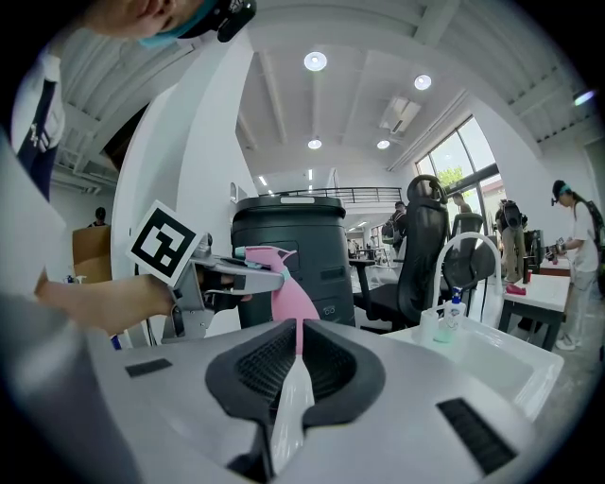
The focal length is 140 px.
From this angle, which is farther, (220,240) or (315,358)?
(220,240)

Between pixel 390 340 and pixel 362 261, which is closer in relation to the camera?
pixel 390 340

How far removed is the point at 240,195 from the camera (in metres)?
2.043

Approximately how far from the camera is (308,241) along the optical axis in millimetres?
573

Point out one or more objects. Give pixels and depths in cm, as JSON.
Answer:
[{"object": "bottle", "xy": [285, 293], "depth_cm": 19.2}]

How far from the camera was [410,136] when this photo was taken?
3.630m

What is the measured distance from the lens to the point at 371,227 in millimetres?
5891

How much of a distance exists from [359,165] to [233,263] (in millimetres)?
6530

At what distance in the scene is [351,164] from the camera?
5.063m

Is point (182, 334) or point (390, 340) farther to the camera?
point (182, 334)

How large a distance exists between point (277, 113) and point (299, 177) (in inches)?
97.89

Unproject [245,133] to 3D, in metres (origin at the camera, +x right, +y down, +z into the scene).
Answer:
(-1.906, -3.708, 3.839)

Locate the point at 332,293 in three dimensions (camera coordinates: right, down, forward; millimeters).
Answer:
(128, 209, 591)

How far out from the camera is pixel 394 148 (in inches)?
182.16

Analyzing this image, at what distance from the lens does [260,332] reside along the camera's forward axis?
81 millimetres

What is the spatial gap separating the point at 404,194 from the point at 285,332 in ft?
23.581

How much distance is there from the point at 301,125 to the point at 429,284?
211.82 inches

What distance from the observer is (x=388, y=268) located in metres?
1.471
